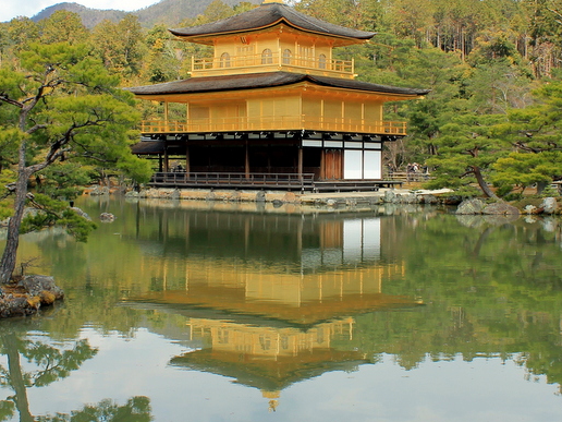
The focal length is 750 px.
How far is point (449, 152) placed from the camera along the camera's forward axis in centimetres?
2804

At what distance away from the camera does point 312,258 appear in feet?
50.4

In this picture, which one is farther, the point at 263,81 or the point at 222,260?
the point at 263,81

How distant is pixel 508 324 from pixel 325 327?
99.2 inches

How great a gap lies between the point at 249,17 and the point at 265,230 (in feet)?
53.9

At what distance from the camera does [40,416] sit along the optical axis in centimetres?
656

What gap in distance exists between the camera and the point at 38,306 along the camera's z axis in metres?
10.4

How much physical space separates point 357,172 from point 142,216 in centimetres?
1138

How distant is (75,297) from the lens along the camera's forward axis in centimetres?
1141

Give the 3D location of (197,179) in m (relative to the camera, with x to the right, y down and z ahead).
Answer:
(-3.66, -1.40, 32.91)

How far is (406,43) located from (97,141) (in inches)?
1514

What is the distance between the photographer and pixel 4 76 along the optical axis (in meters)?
10.2

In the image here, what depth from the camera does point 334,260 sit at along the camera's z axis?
50.2 ft

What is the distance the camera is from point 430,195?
3159cm

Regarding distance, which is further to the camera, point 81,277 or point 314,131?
point 314,131

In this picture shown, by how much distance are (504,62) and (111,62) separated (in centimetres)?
2792

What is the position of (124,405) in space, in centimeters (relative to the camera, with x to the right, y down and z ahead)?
(-141, 174, 680)

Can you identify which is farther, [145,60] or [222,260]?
[145,60]

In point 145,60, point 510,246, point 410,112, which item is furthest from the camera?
point 145,60

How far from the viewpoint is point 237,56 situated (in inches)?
1360

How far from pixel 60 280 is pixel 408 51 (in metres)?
36.9

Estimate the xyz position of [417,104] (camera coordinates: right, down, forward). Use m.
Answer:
(6.53, -5.11, 35.83)

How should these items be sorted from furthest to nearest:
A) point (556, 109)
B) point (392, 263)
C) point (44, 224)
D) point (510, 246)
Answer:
point (556, 109), point (510, 246), point (392, 263), point (44, 224)
